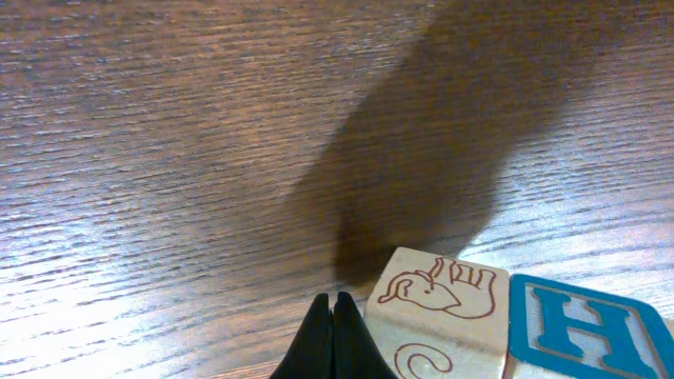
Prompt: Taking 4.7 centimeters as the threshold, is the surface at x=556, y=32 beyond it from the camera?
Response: Yep.

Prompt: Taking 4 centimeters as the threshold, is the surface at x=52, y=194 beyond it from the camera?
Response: Yep.

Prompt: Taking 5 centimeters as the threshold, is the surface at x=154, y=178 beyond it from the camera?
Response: Yep.

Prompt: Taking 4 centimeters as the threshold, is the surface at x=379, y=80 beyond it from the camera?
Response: Yep.

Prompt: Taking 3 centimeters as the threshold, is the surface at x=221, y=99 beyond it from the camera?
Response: Yep.

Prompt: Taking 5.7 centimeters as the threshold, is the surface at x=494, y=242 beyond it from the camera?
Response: Yep.

